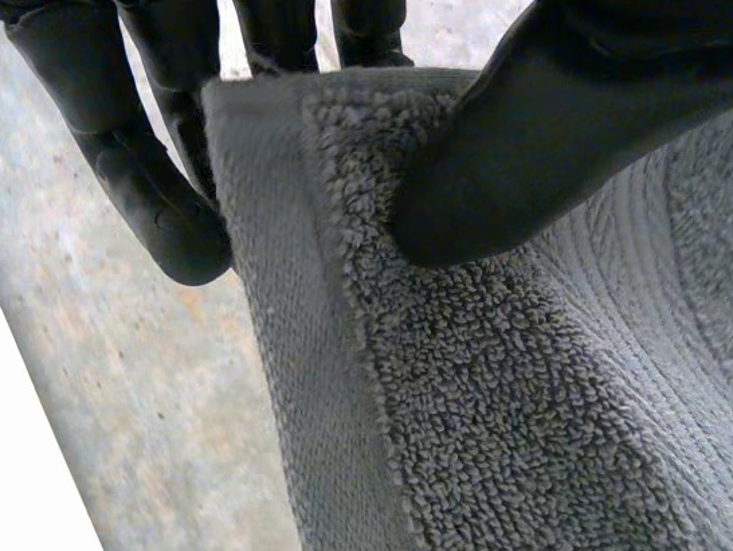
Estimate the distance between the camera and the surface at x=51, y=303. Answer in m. about 0.669 m
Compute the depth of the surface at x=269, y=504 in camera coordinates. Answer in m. about 0.625 m
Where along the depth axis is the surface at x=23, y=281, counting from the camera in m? about 0.674 m
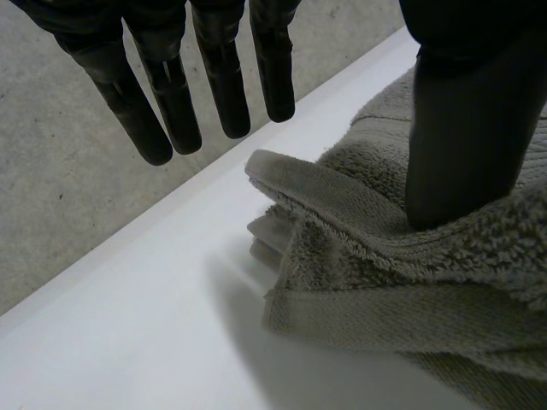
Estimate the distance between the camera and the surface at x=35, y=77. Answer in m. about 0.503 m
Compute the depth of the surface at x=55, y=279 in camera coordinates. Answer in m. about 0.527 m
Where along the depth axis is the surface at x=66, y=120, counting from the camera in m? about 0.528 m
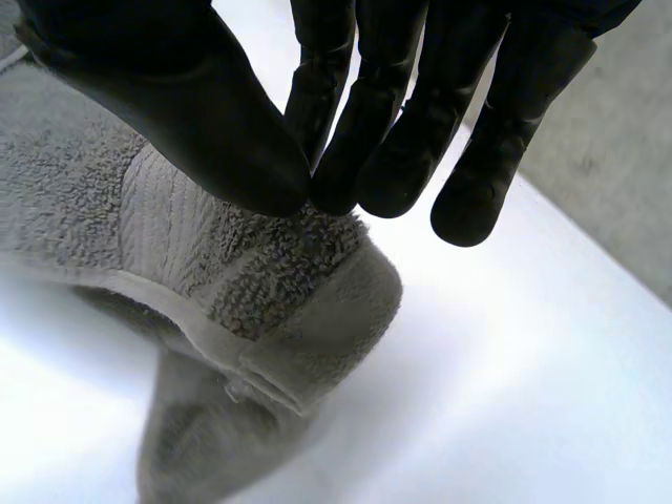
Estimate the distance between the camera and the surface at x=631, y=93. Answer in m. about 0.522 m
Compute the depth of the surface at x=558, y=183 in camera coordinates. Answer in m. about 0.613 m
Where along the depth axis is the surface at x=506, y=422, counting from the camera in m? about 0.359 m
